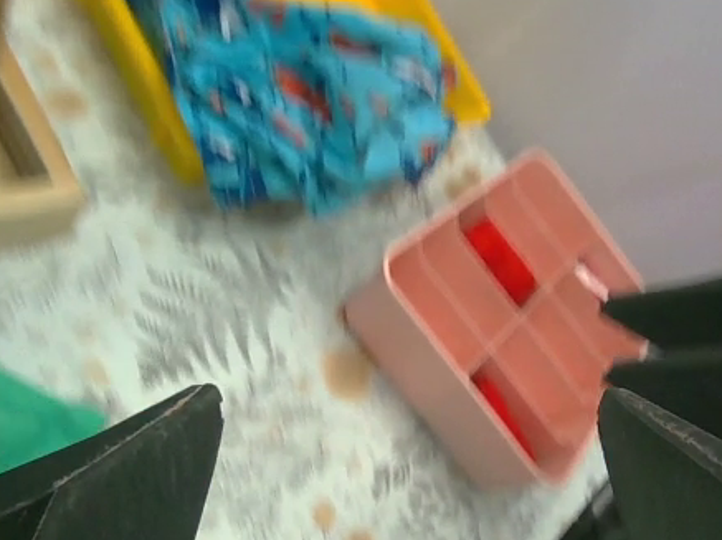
[INFO] forward gap from the fingertips along the gripper's axis to the blue speckled garment @ column 308, row 103: 15 inches
[INFO] the blue speckled garment @ column 308, row 103 L-R distance from jaws: left 3 inches
